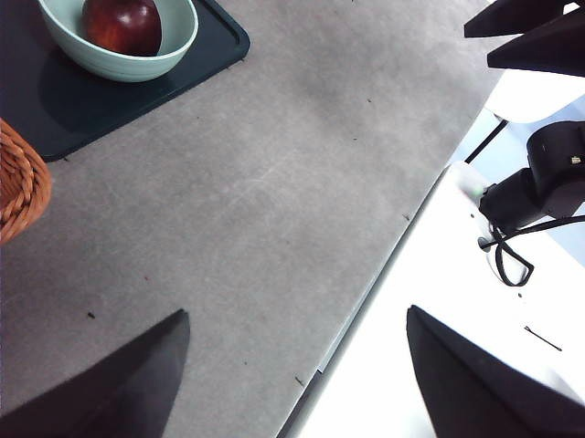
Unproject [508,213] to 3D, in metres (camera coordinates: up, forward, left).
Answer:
(0.008, 0.483, -0.242)

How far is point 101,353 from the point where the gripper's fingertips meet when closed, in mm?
208

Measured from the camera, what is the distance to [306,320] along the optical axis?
1.151ft

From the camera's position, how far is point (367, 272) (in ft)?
1.32

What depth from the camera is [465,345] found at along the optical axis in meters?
0.10

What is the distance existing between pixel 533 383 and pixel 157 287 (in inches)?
10.77

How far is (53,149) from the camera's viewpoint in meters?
0.31

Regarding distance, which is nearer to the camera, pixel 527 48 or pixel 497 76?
pixel 527 48

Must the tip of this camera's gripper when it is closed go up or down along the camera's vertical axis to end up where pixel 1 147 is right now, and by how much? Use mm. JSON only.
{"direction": "up", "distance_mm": 72}

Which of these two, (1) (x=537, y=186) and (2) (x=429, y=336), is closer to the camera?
(2) (x=429, y=336)

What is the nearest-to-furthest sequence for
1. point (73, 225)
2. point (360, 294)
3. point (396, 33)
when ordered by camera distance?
1. point (73, 225)
2. point (360, 294)
3. point (396, 33)

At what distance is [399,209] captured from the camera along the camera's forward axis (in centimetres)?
46.0

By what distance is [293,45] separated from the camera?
0.50 metres

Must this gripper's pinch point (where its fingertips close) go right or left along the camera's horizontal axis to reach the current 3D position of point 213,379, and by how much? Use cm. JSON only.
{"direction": "left", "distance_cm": 6.3}

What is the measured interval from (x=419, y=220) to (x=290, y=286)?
0.620 feet

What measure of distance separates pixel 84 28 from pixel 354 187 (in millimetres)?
286

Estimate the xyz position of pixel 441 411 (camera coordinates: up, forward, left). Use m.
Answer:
(-0.046, 0.099, -0.033)

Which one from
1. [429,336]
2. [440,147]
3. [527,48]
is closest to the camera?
[429,336]

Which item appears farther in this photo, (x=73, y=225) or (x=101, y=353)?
(x=73, y=225)

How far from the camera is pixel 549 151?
0.42 meters

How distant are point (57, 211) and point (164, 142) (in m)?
0.10

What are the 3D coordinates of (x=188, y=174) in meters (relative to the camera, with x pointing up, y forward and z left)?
(0.039, 0.360, 0.096)

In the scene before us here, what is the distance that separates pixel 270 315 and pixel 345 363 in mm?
77

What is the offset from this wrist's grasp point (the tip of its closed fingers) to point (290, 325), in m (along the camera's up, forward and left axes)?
(-0.058, 0.220, 0.009)

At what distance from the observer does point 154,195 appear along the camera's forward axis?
1.108ft

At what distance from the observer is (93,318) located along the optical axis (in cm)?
28.1

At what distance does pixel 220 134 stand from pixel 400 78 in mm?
302
